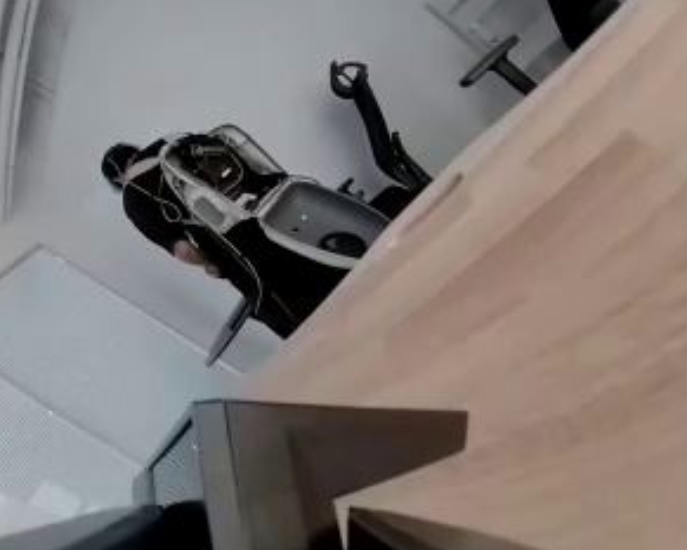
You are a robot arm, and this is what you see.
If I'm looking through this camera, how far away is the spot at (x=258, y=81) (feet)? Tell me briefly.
I'd say 6.1 feet.
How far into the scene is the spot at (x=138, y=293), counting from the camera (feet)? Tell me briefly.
That's 8.5 feet.
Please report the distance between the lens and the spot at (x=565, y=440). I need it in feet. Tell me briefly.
Approximately 0.5 feet.
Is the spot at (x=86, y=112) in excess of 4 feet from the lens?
yes
